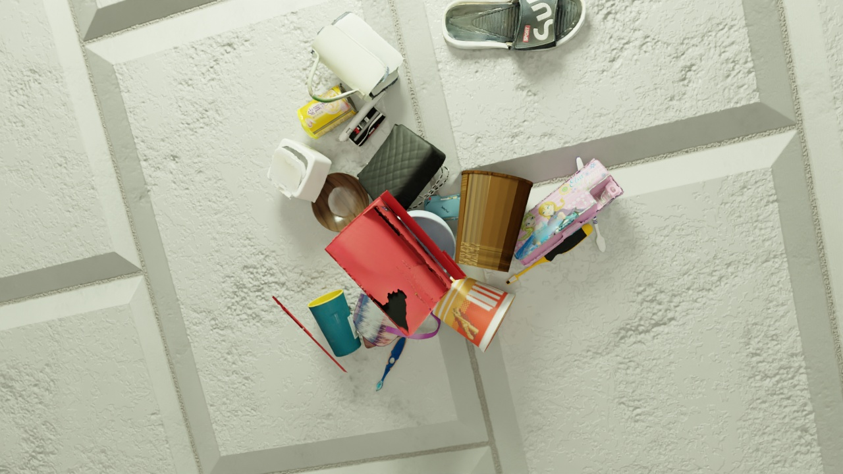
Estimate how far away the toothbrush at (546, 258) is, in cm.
116.4
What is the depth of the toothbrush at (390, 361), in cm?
125.1
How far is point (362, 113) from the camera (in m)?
1.183
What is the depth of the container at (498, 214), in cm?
110.8
